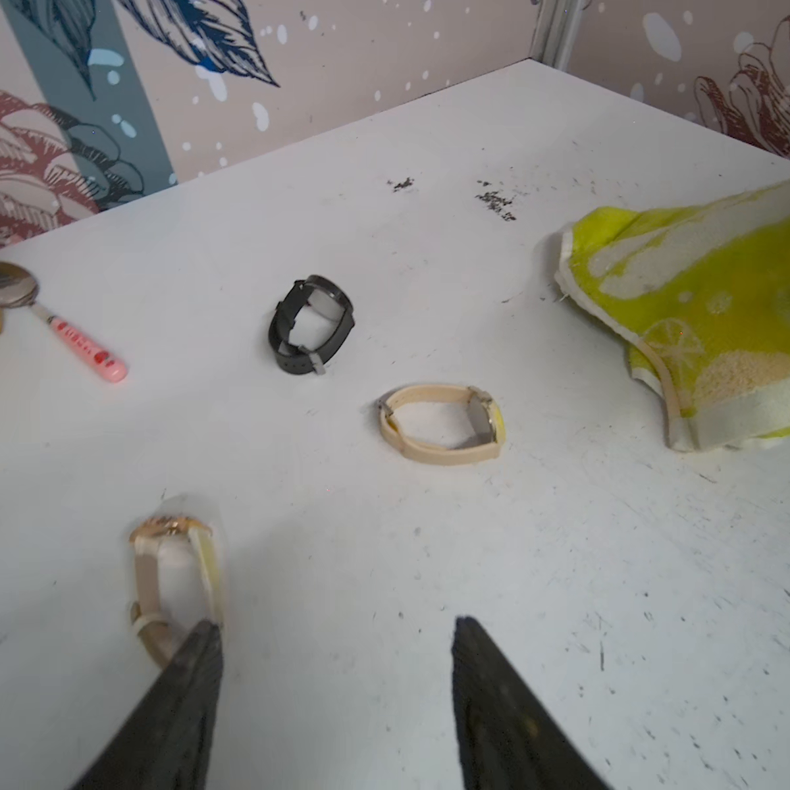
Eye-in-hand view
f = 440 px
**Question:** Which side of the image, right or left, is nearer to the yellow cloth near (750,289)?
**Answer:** right

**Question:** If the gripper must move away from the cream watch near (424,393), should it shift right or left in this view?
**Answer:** left

